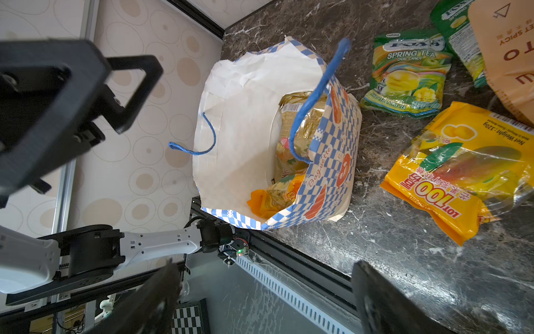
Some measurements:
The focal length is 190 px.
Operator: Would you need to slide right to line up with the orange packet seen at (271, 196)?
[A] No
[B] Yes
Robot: [B] Yes
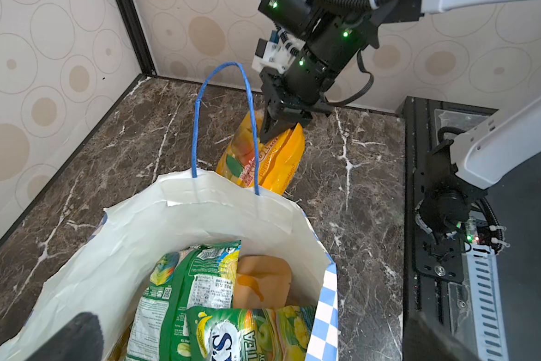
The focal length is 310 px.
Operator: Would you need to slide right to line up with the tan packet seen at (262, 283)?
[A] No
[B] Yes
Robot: [B] Yes
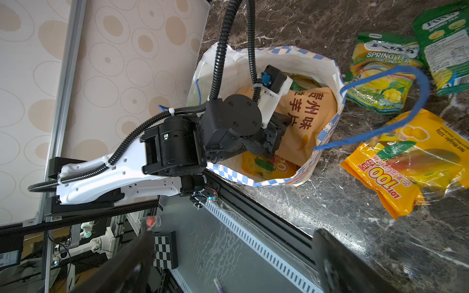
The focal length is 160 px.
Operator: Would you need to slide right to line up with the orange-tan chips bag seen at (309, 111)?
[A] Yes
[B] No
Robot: [A] Yes
